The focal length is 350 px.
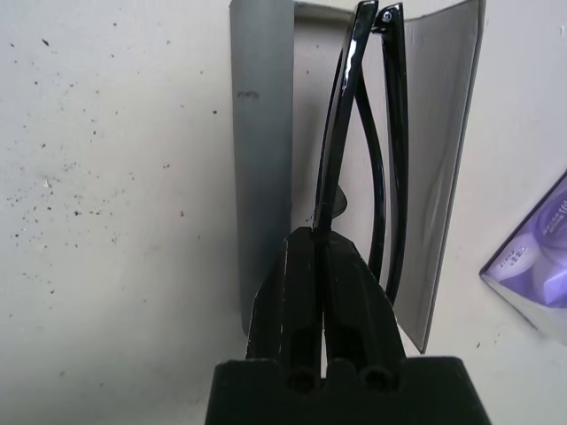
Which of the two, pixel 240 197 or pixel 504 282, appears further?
pixel 504 282

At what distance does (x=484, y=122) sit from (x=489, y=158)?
24mm

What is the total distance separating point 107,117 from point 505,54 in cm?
20.3

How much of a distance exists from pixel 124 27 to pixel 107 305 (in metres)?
0.121

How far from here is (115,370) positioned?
177 millimetres

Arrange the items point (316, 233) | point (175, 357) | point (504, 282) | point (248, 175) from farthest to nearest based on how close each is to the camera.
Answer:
point (504, 282), point (175, 357), point (248, 175), point (316, 233)

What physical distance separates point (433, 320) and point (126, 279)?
0.200m

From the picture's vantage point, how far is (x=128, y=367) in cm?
17.8

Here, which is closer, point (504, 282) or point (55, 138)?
point (55, 138)

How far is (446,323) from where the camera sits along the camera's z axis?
0.246 metres

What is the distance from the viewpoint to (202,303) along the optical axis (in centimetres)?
18.0

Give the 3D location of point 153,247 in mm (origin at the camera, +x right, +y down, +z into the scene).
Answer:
(-59, 18, 162)

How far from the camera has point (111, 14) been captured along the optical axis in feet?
0.421

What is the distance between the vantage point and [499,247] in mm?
238

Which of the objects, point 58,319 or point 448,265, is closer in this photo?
point 58,319

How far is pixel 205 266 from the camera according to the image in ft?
0.569

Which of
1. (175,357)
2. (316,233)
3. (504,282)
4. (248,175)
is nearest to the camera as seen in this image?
(316,233)

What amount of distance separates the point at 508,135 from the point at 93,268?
0.778 feet

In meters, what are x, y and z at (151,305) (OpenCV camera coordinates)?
(-0.063, 0.047, 0.171)

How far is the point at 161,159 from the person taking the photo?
0.495 ft

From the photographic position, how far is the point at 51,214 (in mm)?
144

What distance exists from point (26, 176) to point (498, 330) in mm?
318

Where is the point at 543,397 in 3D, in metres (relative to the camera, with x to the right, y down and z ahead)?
(0.245, 0.175, 0.322)
